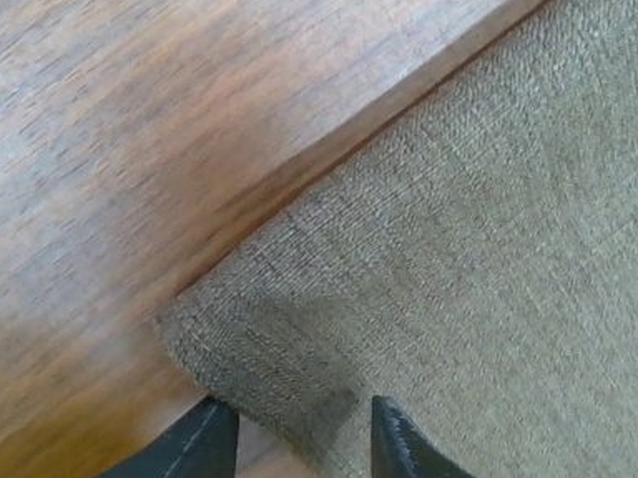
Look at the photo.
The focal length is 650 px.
How far off is the spot at pixel (235,435) from whoever took this picture in cm? Tell me briefly.
Estimated at 13.9 cm.
Can you estimate how far the spot at pixel (235,435) is from the spot at pixel (241,32) in cm? Tell me briefly.
Roughly 8.5 cm.
Find the distance between the spot at pixel (241,32) and the camera. I need it in cm. Answer in a sentence.
It's 13.7 cm away.
Camera-to-spot at pixel (452,135) range in cm? Tell me briefly.
Approximately 14.4 cm.
Is the spot at pixel (188,141) nearer than 34 cm to the camera or not?
Yes.
Are the camera and the spot at pixel (133,429) more than 9.7 cm apart?
Yes.
What's the z-distance of the spot at pixel (377,62) from the camera in cm? Tell me briefly.
About 14.2 cm.
